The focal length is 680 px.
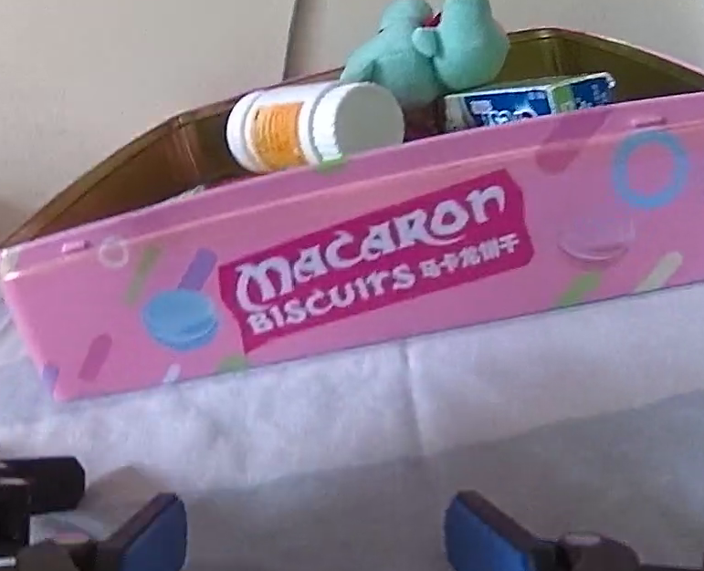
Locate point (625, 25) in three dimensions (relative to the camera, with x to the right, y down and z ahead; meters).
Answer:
(0.224, -0.218, 0.502)

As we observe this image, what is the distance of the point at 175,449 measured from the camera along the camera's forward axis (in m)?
0.22

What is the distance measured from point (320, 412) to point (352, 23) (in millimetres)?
367

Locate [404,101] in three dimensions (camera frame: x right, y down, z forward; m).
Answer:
(0.032, -0.112, 0.404)

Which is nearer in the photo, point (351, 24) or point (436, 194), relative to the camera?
point (436, 194)

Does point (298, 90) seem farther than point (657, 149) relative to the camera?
Yes

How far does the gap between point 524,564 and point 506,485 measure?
0.08 meters

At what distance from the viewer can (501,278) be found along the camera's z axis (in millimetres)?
237

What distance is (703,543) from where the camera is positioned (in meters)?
0.14

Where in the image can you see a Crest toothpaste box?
(528, 101)

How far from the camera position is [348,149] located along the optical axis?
0.32 meters

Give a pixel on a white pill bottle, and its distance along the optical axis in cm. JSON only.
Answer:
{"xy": [318, 124], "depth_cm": 32.4}

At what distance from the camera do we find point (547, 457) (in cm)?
17.7

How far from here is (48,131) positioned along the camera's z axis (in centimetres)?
51.7

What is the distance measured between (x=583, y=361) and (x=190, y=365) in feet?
0.48

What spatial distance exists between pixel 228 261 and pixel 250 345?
35 millimetres

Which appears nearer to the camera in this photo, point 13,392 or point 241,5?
point 13,392

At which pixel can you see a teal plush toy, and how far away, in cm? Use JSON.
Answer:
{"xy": [427, 42], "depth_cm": 38.6}

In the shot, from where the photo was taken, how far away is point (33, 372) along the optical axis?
1.003ft

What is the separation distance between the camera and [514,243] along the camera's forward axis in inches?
9.10
